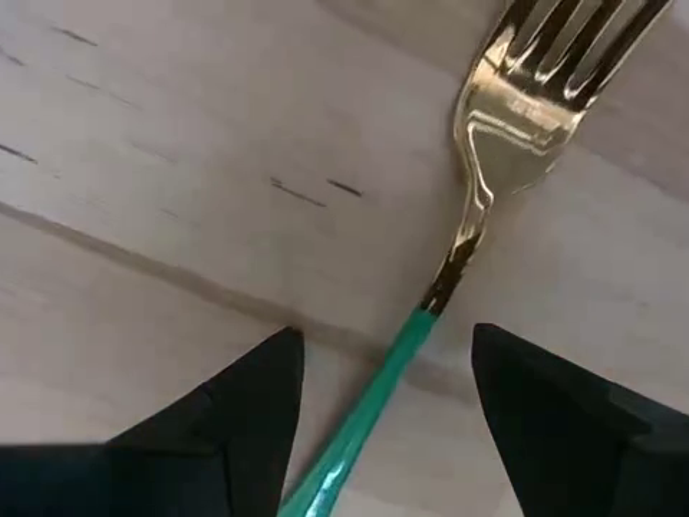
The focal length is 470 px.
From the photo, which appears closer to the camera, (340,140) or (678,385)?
(340,140)

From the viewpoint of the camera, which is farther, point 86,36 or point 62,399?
point 62,399

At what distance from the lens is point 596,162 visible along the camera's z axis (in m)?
0.10

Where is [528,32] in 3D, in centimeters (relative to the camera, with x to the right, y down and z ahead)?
(3.5, -4.3, 8.8)

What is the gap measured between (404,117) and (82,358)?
8.5cm

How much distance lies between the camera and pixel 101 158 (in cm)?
8.7

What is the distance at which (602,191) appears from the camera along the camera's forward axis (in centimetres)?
9.9

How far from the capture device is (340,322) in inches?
4.06

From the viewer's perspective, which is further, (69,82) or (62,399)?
(62,399)

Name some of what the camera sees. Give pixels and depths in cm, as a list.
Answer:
- fork (497, 131): 9.3 cm

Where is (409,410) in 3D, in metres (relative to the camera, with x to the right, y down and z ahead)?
(0.016, 0.037, 0.113)

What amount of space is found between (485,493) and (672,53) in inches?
4.38

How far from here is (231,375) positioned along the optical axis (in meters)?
0.08

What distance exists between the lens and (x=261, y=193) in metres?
0.09

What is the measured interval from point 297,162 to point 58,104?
0.04 meters

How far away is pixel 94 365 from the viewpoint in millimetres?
101

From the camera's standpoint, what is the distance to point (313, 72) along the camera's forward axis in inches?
3.38

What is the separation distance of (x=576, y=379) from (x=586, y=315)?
39 millimetres
